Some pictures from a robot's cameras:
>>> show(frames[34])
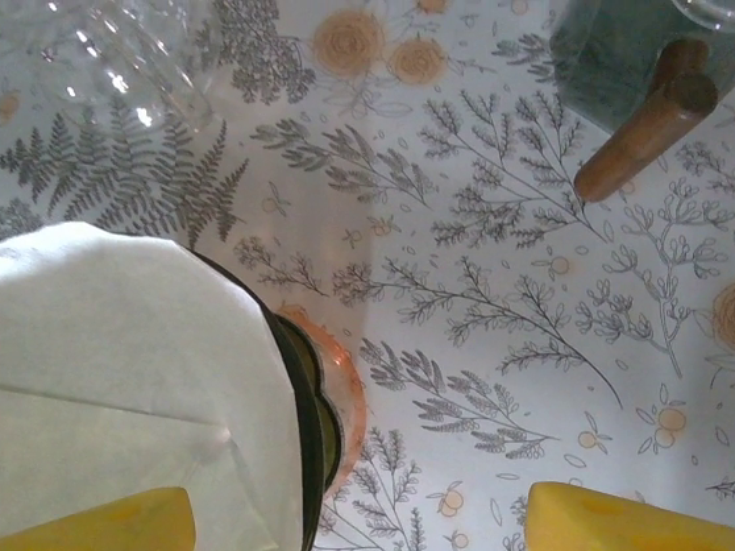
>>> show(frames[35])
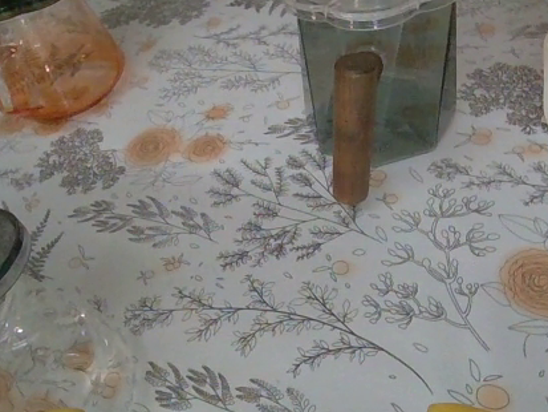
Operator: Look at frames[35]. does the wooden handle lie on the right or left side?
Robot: Right.
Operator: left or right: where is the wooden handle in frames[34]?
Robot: Right.
